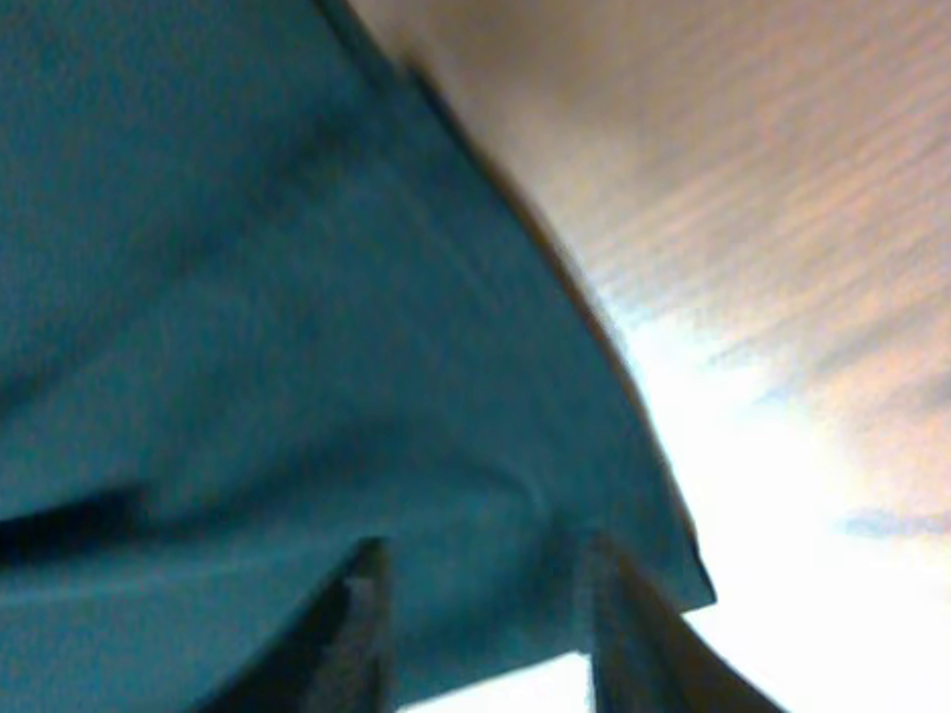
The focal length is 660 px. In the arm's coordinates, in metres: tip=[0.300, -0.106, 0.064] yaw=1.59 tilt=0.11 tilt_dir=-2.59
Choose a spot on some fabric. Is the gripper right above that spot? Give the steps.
Fabric: pixel (220, 349)
Where the gripper would land: (500, 379)
Error right in the picture ~ -0.074 m
Error up in the picture ~ 0.005 m
Picture right, in the arm's axes = (cos(yaw), sin(yaw)) = (cos(1.59), sin(1.59)) = (-0.019, 1.000)
Picture up, in the arm's axes = (-sin(yaw), cos(yaw)) = (-1.000, -0.019)
Move = error right * picture right + error up * picture up = -0.074 * (-0.019, 1.000) + 0.005 * (-1.000, -0.019) = (-0.004, -0.074) m
New position = tip + move = (0.300, -0.106) + (-0.004, -0.074) = (0.296, -0.180) m
Length of the move = sqrt((-0.004)**2 + (-0.074)**2) = 0.074 m
Lined up (within 0.02 m)? 0.074 >= 0.02, so no
